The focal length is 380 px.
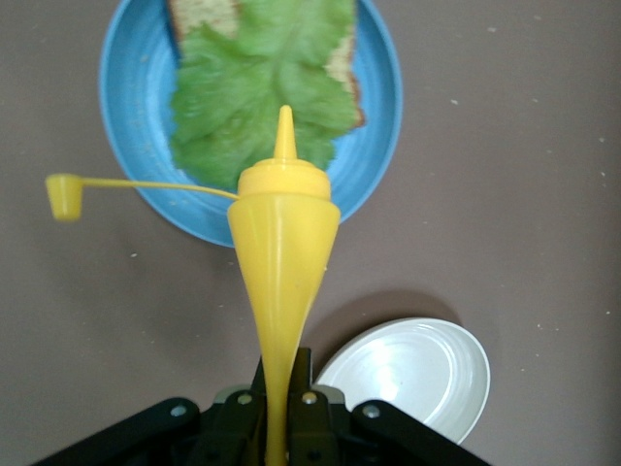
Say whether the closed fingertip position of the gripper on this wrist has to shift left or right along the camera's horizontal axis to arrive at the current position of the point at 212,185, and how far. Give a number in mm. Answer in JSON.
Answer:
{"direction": "left", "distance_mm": 62}

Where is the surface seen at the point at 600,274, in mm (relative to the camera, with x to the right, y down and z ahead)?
(320, 44, 414)

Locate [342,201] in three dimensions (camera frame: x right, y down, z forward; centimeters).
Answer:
(2.3, -2.6, 29.5)

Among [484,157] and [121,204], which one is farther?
[484,157]

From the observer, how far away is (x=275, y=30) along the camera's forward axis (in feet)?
0.72

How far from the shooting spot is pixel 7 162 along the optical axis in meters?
0.25

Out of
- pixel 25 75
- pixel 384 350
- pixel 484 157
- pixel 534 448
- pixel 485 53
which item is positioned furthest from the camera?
pixel 534 448

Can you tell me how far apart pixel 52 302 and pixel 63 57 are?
0.18 metres

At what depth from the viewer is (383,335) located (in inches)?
13.69

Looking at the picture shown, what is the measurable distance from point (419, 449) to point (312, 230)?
7.5 centimetres

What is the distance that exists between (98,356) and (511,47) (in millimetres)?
432

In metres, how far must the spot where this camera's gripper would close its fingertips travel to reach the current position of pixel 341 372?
0.21

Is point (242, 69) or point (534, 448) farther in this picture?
point (534, 448)

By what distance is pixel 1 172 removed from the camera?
254 mm

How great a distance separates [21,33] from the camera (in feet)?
0.77

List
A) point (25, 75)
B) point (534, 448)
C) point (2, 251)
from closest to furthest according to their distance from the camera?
point (25, 75), point (2, 251), point (534, 448)

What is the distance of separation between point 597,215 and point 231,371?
0.40 m

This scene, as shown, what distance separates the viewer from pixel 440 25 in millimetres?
296

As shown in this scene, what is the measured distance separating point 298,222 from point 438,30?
9.90 inches

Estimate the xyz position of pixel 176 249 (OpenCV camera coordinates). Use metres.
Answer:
(-0.109, 0.011, 0.298)

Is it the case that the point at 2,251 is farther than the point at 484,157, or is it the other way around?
the point at 484,157

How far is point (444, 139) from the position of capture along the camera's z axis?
0.32m

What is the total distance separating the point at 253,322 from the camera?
33.1 centimetres

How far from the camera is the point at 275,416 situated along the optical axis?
0.12m

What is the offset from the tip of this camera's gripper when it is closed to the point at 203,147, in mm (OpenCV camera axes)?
(-61, -117, 82)

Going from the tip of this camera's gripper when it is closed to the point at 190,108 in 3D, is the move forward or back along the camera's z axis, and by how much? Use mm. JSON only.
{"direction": "forward", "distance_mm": 59}

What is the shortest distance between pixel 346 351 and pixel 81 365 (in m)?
0.22
